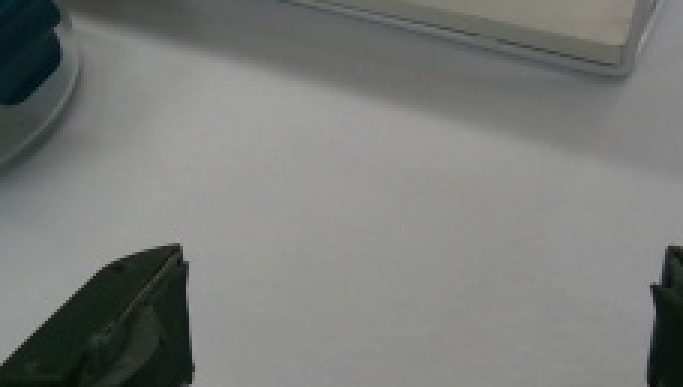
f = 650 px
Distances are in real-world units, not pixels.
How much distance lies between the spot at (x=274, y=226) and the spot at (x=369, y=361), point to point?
0.068 meters.
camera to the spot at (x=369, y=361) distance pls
0.206 meters.
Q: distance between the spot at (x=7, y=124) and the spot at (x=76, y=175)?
0.038 meters.
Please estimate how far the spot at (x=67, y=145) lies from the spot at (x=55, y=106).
0.021 meters.
